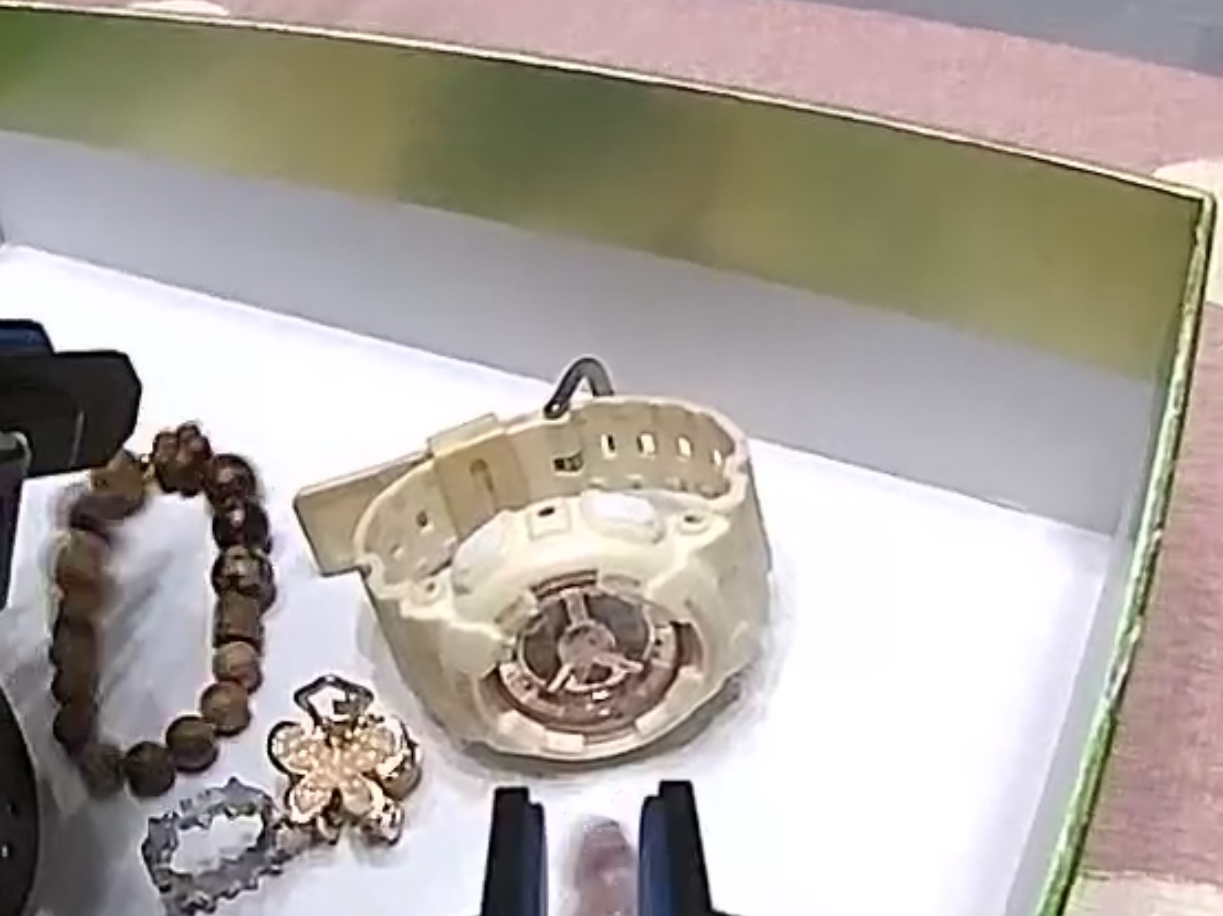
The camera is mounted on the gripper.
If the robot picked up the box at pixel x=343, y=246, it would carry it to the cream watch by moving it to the right in the frame.
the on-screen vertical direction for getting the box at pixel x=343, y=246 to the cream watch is down
